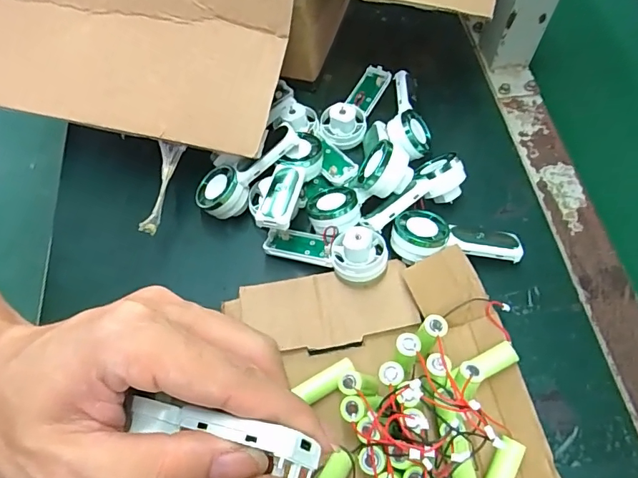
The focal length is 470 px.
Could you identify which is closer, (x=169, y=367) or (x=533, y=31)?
(x=169, y=367)

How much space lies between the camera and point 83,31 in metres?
0.380

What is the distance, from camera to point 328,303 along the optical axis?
338 mm

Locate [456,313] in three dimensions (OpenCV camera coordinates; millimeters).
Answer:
(95, 52, 326)

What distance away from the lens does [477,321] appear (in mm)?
324

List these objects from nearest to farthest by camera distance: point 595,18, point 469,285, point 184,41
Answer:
point 469,285, point 184,41, point 595,18

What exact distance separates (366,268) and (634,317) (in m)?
0.191

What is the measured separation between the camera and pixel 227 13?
1.172 ft

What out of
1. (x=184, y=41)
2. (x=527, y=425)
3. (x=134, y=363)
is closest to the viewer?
(x=134, y=363)

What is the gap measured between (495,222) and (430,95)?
13.4 centimetres

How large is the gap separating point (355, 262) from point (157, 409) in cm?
17.8

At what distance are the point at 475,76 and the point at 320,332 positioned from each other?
0.922ft

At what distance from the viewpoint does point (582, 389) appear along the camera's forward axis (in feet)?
1.012

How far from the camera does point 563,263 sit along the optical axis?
350 mm

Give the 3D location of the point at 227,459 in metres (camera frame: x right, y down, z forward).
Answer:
(-0.032, 0.078, 0.166)

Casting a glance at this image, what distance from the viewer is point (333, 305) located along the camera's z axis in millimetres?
337

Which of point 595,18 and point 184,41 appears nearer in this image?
point 184,41

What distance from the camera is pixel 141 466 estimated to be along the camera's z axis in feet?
0.523

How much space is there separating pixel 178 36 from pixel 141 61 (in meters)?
0.035

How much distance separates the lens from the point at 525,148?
1.328 feet

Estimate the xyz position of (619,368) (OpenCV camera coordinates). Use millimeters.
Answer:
(200, 86, 315)

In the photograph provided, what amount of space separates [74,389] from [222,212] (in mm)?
217
